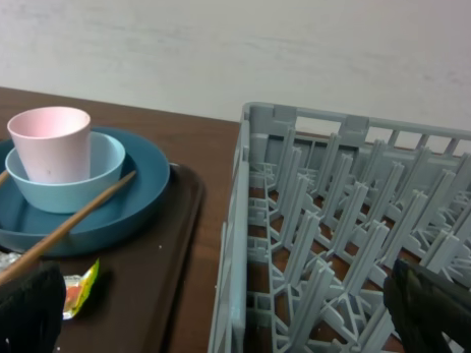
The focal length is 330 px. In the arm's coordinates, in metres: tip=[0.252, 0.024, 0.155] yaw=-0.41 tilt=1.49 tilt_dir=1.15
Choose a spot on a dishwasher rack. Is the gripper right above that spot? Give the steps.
Dishwasher rack: pixel (386, 231)
Where the gripper would land: below the picture
Gap right in the picture ≈ 0.130 m
Gap up in the picture ≈ 0.124 m
Picture right, in the arm's axes = (cos(yaw), sin(yaw)) = (cos(-0.41), sin(-0.41)) = (0.917, -0.399)
Picture up, in the arm's axes = (-sin(yaw), cos(yaw)) = (0.399, 0.917)
Move = gap right × picture right + gap up × picture up = 0.130 × (0.917, -0.399) + 0.124 × (0.399, 0.917) = (0.169, 0.062) m
Target = tip + move = (0.252, 0.024) + (0.169, 0.062) = (0.421, 0.086) m
Length of the move = √(0.169² + 0.062²) = 0.180 m
Lined up (within 0.02 m)? 0.180 ≥ 0.02, so no
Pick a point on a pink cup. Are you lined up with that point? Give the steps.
Pink cup: pixel (50, 139)
Where the gripper would land: below the picture
Gap right in the picture ≈ -0.149 m
Gap up in the picture ≈ 0.206 m
Picture right, in the arm's axes = (cos(yaw), sin(yaw)) = (cos(-0.41), sin(-0.41)) = (0.917, -0.399)
Picture up, in the arm's axes = (-sin(yaw), cos(yaw)) = (0.399, 0.917)
Move = gap right × picture right + gap up × picture up = -0.149 × (0.917, -0.399) + 0.206 × (0.399, 0.917) = (-0.054, 0.248) m
Target = tip + move = (0.252, 0.024) + (-0.054, 0.248) = (0.198, 0.272) m
Length of the move = √((-0.054)² + 0.248²) = 0.254 m
Lined up (within 0.02 m)? 0.254 ≥ 0.02, so no
